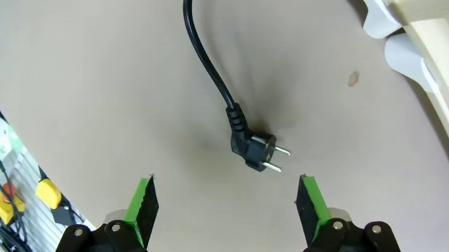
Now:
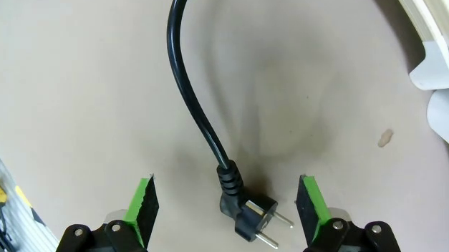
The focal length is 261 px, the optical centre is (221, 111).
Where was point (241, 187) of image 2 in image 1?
[246, 125]
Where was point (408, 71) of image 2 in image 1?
[361, 25]
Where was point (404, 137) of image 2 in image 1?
[369, 77]
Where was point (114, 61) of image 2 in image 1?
[134, 46]
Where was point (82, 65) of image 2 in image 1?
[107, 53]
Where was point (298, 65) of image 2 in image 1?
[275, 31]
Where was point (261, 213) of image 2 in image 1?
[264, 142]
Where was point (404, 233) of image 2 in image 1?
[390, 162]
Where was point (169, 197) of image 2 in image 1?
[188, 151]
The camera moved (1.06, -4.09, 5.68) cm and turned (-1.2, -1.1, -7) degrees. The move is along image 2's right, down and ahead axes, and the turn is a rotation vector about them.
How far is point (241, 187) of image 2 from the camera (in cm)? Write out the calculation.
In image 1: (246, 125)
Lens distortion: small
Without the rotation = (246, 125) rotated by (1.2, 1.1, 7) degrees = (249, 123)
Parallax in y = 123 - 187 = -64 px
Pixels from centre = 123 - 111 = 12 px
Depth = (focal length · move down - pixels from centre · move ahead) / parallax = (261 · (-4.09) - 12 · 5.68) / (-64) = (-1067.49 - 68.16) / (-64) = -1135.65 / (-64) = 17.7 cm
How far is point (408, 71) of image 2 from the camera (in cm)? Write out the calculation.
In image 1: (361, 25)
Lens distortion: too large to triangulate
Estimated depth ≈ 15.7 cm
